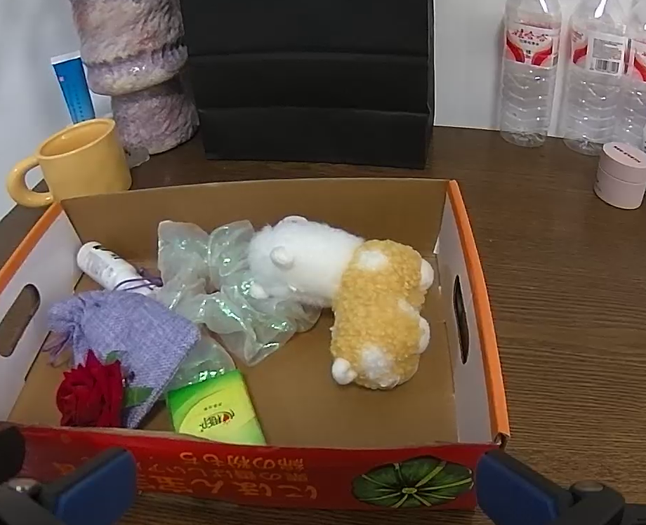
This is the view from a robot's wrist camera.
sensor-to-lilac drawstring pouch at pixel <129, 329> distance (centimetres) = 31.9
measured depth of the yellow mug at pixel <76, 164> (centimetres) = 50.1
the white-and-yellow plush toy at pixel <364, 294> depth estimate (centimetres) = 30.9
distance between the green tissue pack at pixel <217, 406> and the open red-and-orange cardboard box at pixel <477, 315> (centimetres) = 15.7
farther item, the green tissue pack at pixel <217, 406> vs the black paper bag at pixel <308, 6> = black paper bag
